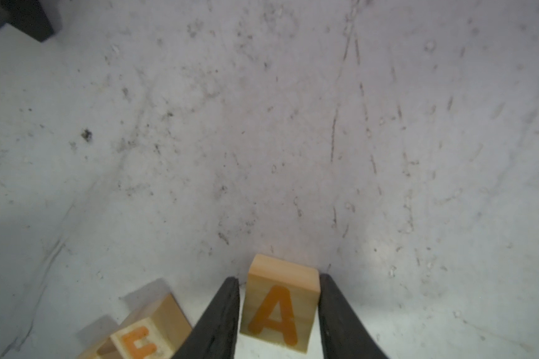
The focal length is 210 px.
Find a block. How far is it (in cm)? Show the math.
Pixel: (282, 284)
Edges: (245, 295), (315, 311)
Size in pixels = sqrt((315 - 245)**2 + (311 - 295)**2) = 72 px
Actual size ~ 2.9 cm
Depth = focal length * actual size / size in pixels = 210 * 2.9 / 72 = 8.5 cm
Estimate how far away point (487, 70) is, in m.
0.075
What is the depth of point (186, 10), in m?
0.088
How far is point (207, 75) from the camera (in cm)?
9.1
